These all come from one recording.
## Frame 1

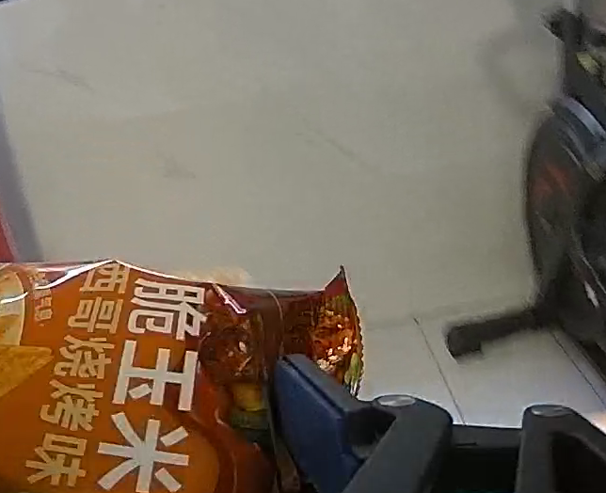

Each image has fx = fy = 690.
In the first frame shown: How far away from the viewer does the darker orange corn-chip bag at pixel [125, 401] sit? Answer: The darker orange corn-chip bag at pixel [125, 401] sits about 0.11m away.
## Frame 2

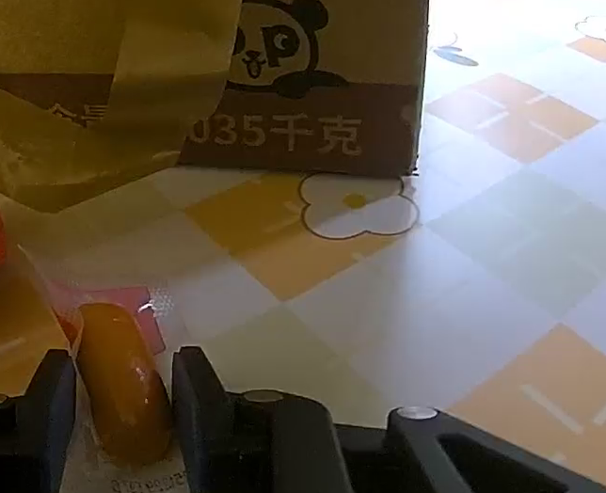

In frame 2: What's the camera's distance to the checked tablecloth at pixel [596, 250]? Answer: That's 0.21m.
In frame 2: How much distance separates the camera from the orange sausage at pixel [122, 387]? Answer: The camera is 0.13m from the orange sausage at pixel [122, 387].
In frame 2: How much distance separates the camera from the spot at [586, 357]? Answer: 0.18m.
